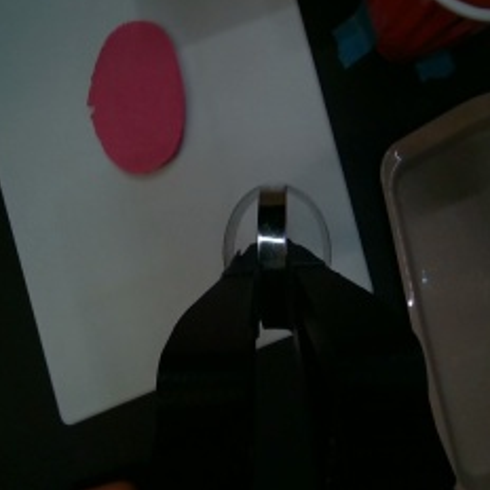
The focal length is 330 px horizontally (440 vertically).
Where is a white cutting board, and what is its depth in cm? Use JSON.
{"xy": [237, 79], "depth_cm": 25.7}
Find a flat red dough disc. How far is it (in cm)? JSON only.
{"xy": [138, 96], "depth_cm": 26.5}
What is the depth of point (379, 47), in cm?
24.3
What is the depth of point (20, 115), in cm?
27.9
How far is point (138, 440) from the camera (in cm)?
28.0
